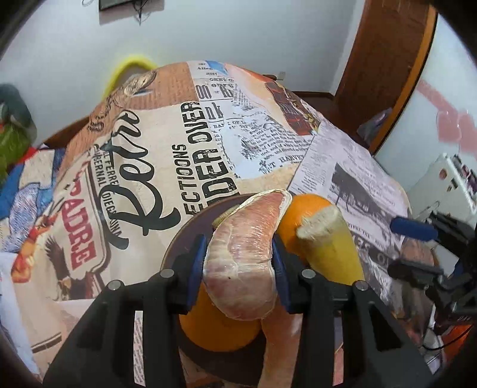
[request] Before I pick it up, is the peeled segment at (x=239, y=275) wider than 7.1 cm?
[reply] no
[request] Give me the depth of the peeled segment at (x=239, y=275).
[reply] The z-distance from the camera to the peeled segment at (x=239, y=275) is 0.091 m.
